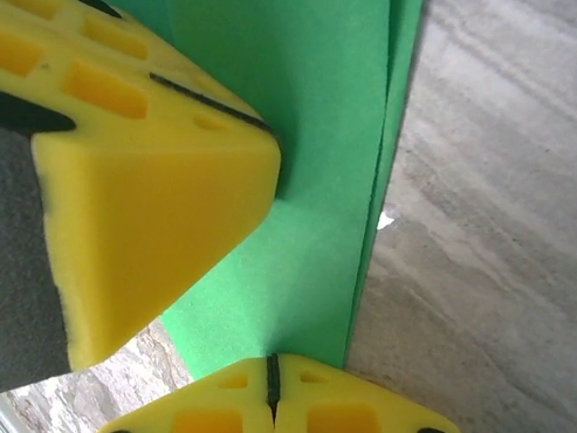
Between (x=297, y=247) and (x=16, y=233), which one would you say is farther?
(x=297, y=247)

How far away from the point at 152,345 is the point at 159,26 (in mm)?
82

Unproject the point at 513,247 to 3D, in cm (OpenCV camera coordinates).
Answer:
(3.0, 0.4, 6.1)

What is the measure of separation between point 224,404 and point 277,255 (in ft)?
0.087

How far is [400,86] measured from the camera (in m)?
0.062

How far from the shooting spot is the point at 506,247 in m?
0.062

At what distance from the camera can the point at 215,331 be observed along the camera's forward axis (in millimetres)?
100

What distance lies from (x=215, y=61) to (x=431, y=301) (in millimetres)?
53

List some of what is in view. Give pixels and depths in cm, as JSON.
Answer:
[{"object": "paper", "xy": [293, 42], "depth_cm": 6.7}]

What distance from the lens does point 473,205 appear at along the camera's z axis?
0.063 meters

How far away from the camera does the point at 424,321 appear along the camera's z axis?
2.85 inches

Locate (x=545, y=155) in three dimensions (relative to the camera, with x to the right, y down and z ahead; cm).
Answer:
(3.1, -0.7, 5.6)

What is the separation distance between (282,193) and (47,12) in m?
0.046

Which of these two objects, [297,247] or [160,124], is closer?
[160,124]

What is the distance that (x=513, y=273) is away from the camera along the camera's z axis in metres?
0.062

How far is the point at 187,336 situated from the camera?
0.107 meters

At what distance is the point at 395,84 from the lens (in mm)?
62
